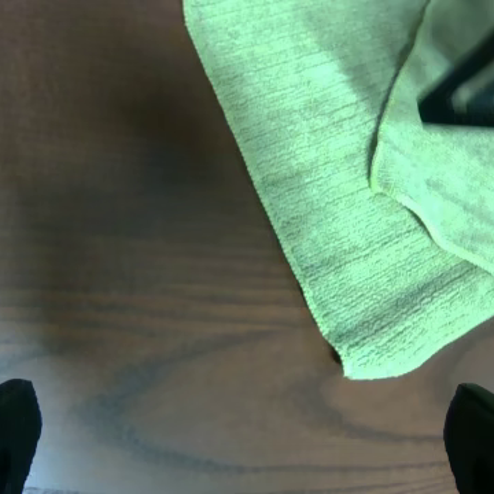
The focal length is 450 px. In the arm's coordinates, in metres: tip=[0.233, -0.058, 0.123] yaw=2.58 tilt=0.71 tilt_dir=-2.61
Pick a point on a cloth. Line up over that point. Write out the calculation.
Cloth: at (386, 190)
Spot straight below the gripper: (135, 355)
Offset right in the image ≈ 0.152 m
Offset up in the image ≈ 0.100 m
Image right, in the arm's axes = (cos(yaw), sin(yaw)) = (cos(2.58), sin(2.58)) = (-0.846, 0.533)
Image up, in the arm's axes = (-sin(yaw), cos(yaw)) = (-0.533, -0.846)
Move = offset right × image right + offset up × image up = 0.152 × (-0.846, 0.533) + 0.100 × (-0.533, -0.846) = (-0.182, -0.004) m
New position = tip + move = (0.233, -0.058) + (-0.182, -0.004) = (0.051, -0.062) m
Length of the move = √((-0.182)² + (-0.004)²) = 0.182 m
Lined up before moving (within 0.02 m)? 0.182 ≥ 0.02, so no
